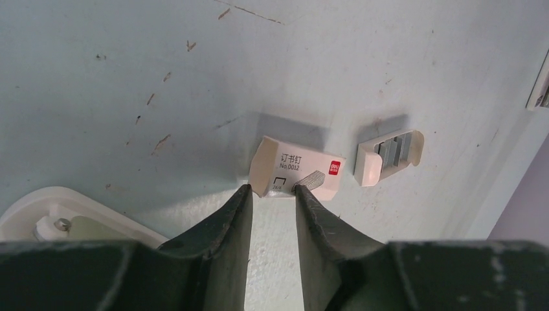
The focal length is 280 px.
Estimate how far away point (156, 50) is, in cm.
10.5
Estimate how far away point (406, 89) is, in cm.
21.1
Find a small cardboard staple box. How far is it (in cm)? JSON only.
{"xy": [289, 164], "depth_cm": 14.6}
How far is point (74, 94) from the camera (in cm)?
9.6
